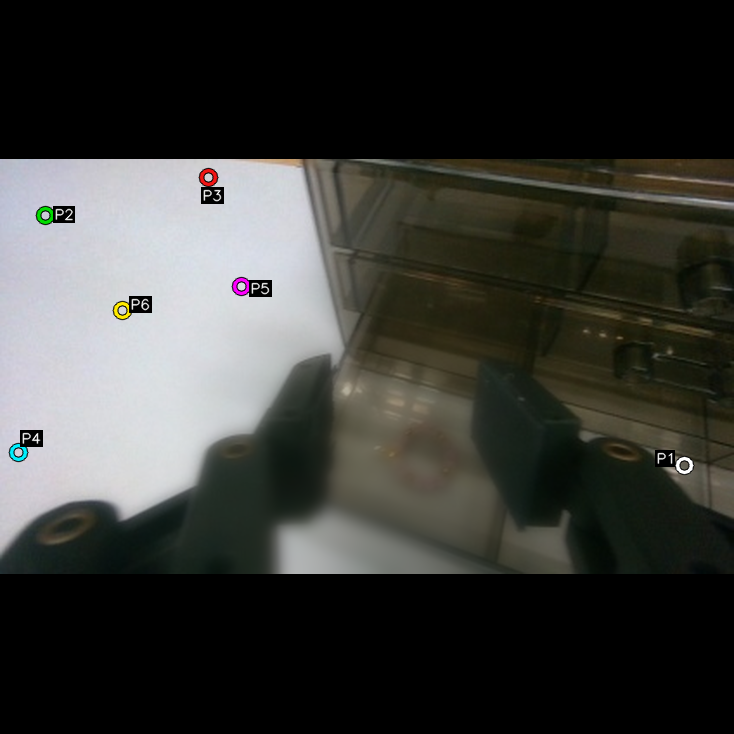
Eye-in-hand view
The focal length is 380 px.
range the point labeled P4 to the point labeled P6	88 millimetres
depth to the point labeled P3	287 millimetres
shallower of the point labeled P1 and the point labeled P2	the point labeled P1
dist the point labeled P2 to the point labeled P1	418 millimetres
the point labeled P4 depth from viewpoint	178 millimetres
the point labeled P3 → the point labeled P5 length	126 millimetres
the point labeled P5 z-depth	222 millimetres
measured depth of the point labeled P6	221 millimetres
